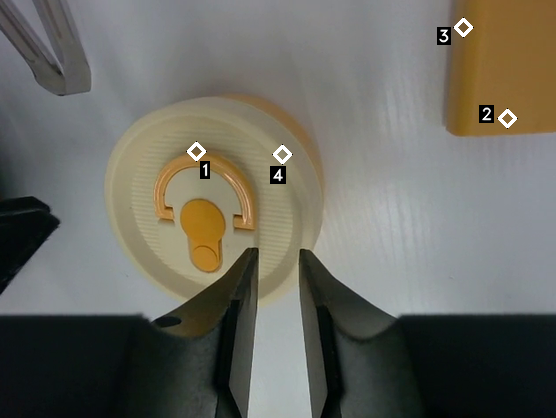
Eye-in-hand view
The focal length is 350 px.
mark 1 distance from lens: 16.3 centimeters
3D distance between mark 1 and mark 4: 4.2 centimeters
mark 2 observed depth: 16.6 centimeters
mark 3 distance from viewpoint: 16.3 centimeters
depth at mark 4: 15.3 centimeters
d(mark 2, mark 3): 4.8 centimeters
